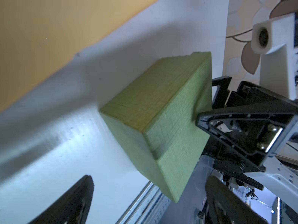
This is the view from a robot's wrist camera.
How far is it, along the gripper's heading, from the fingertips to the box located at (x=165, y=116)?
0.039 metres
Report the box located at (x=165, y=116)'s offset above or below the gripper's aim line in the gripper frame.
0.033 metres up
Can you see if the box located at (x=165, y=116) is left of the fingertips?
no
